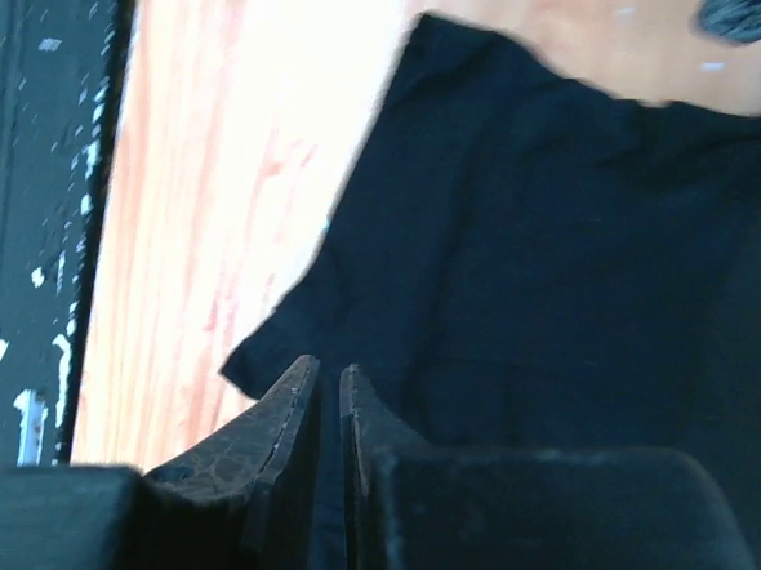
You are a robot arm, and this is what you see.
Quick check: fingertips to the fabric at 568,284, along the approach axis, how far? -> Approx. 7.0 cm
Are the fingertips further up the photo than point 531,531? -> Yes
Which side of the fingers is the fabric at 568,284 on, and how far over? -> Right: 9.4 cm
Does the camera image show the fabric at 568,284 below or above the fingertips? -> Above
